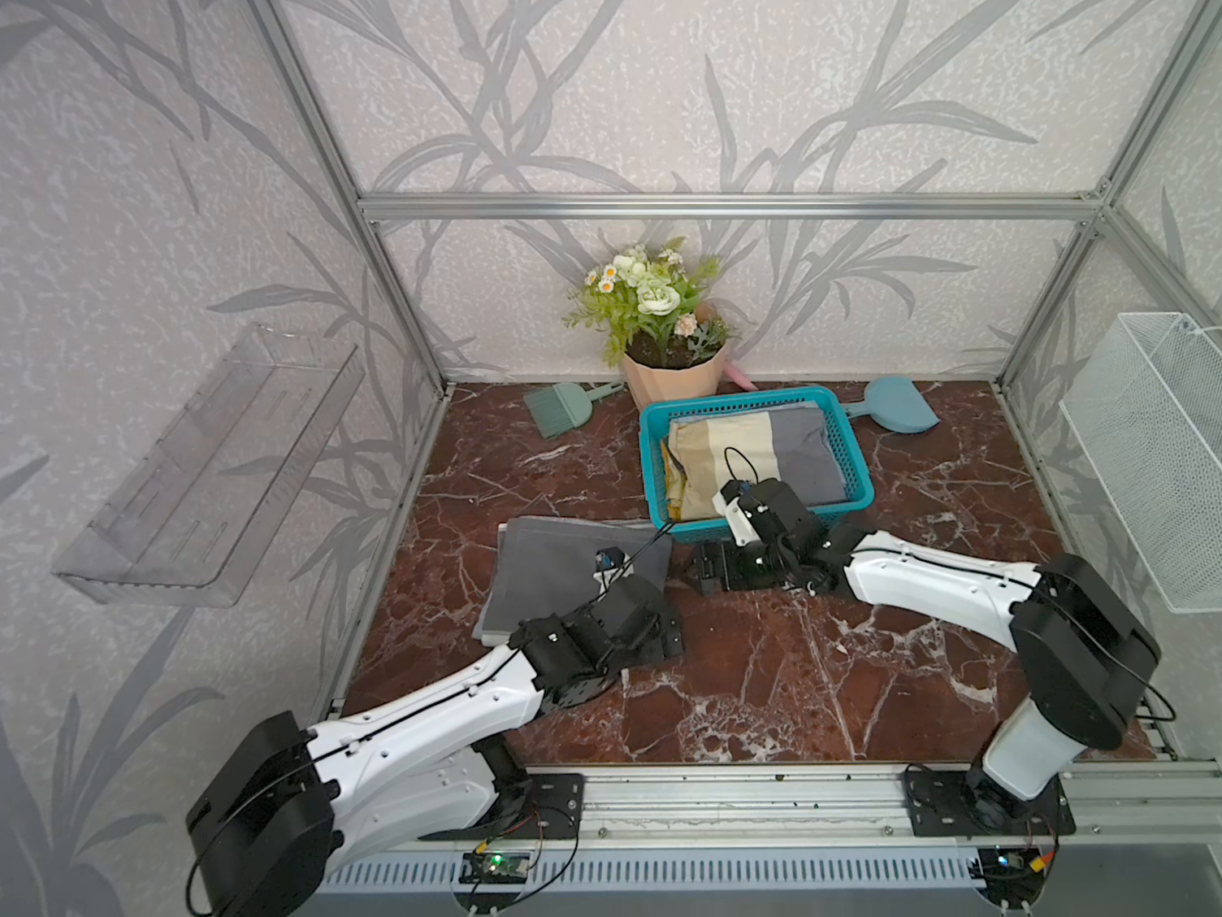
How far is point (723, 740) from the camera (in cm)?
80.5
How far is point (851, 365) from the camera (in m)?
1.261
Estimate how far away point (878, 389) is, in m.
1.213
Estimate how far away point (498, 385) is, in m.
1.232
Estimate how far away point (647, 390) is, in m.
1.046
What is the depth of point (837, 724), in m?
0.817
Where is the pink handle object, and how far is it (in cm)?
(731, 370), 123.5 cm
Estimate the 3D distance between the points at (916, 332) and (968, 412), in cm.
18.9
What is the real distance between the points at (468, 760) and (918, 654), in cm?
61.9
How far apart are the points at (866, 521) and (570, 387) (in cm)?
63.1
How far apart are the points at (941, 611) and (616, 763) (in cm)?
49.2
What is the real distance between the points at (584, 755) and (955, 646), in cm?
55.3
